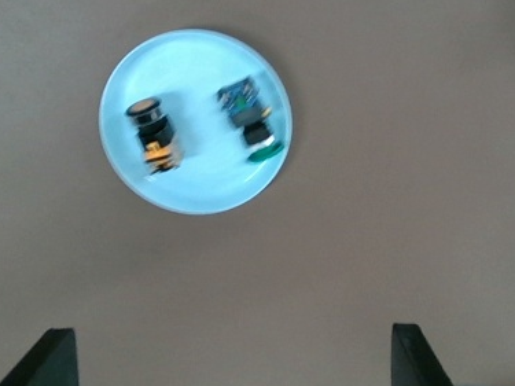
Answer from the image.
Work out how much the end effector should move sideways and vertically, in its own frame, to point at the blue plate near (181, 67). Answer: 7.6 cm to the left, then 9.6 cm up.
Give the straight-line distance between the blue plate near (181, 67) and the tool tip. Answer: Approximately 37.9 cm.
